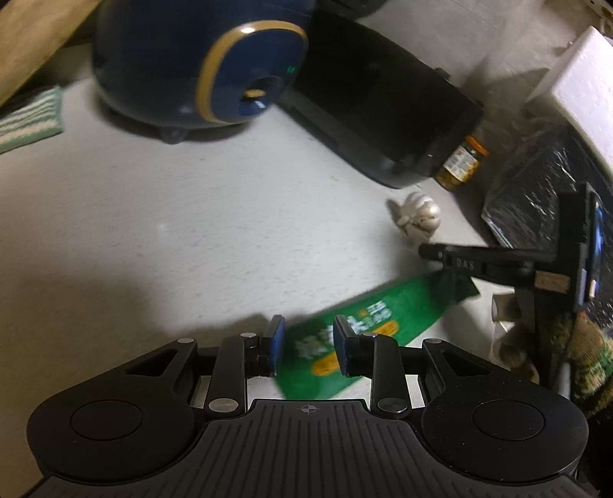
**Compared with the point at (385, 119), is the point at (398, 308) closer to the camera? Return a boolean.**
True

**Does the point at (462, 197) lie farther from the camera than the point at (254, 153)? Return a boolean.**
True

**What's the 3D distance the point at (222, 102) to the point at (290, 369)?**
~21.2 cm

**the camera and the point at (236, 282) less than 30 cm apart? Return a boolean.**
True

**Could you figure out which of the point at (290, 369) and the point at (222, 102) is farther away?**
The point at (222, 102)

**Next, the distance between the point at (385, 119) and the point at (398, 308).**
~23.1 cm

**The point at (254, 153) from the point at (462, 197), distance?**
~46.3 cm

